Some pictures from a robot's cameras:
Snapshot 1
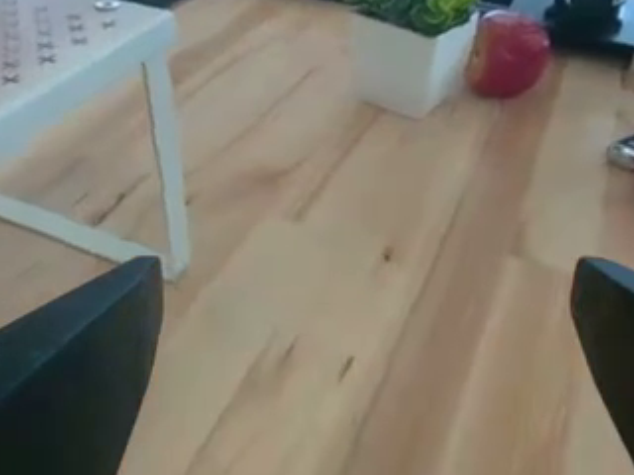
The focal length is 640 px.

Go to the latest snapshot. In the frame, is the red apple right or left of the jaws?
right
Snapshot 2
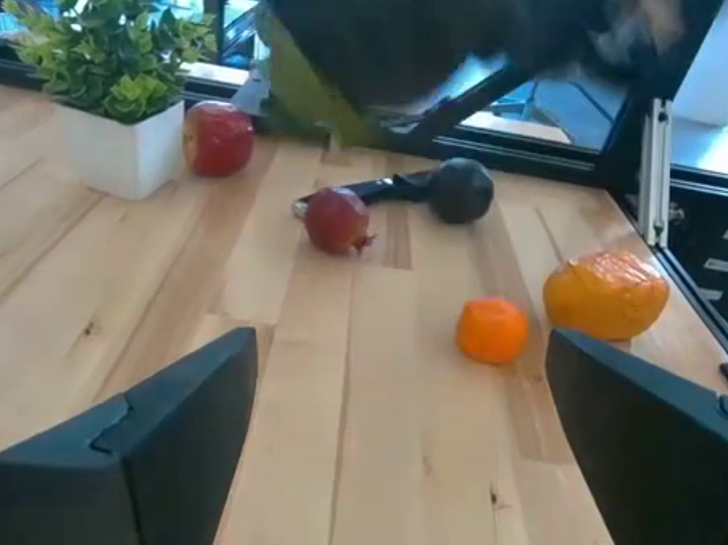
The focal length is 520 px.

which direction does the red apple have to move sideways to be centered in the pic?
right
